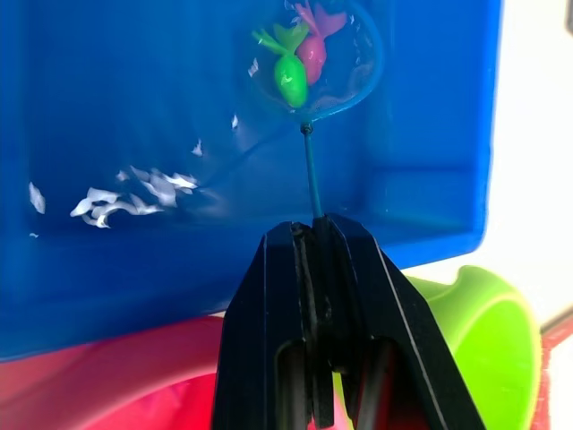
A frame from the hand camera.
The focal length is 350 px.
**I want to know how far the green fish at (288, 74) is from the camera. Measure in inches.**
6.6 in.

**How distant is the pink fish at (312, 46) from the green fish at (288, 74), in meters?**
0.023 m.

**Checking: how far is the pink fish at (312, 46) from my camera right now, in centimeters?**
17.6 cm.

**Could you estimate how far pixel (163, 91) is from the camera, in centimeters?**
14.9 cm.

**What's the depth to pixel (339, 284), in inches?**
2.7 in.

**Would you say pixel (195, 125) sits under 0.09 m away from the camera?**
No.

